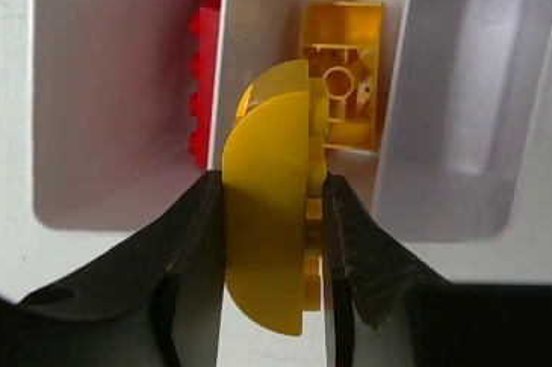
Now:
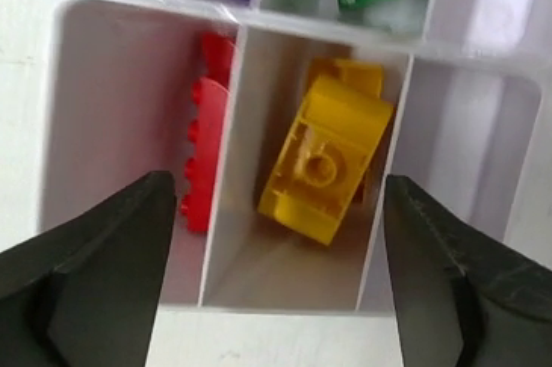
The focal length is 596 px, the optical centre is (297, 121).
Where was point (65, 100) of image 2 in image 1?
[51, 22]
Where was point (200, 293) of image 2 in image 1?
hidden
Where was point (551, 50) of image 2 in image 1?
out of view
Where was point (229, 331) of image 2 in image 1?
hidden
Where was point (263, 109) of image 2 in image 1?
[263, 32]
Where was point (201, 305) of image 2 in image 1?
hidden
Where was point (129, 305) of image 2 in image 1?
on the gripper
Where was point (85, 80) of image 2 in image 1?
[71, 3]
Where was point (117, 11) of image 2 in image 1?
out of view
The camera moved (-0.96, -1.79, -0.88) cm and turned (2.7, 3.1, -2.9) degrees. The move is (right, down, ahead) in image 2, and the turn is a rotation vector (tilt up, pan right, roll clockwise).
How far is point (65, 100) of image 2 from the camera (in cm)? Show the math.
Match in image 1: (51, 22)
Lens distortion: small
Corrected for the turn = (51, 22) rotated by (-2.7, -3.1, 2.9) degrees = (19, 35)
Disparity in y = 35 − 100 = -65 px
Pixels from centre = 35 − 121 = -86 px
Depth = (focal length × move down − pixels from centre × move ahead) ÷ disparity = (596 × (-1.79) − (-86) × (-0.88)) ÷ (-65) = (-1066.84 − 75.68) ÷ (-65) = -1142.52 ÷ (-65) = 17.6 cm
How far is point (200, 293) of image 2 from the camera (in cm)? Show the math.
Match in image 1: hidden, so can't triangulate
Estimated depth ≈ 19.2 cm
